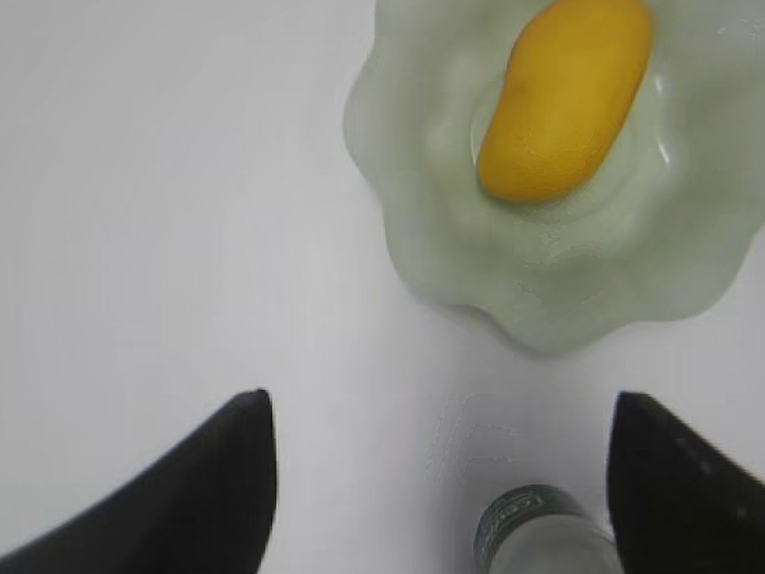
- Please report the distance between the lens and the bottle at [546, 562]. A rough figure will do.
- 244 mm, roughly.
- In the gripper frame, what's the up/down move from the current aim to the bottle at [546, 562]? A rough figure will do.
- About 112 mm down.
- Side of the bottle at [546, 562] with respect to the end effector: left or right?
- Confirmed: right.
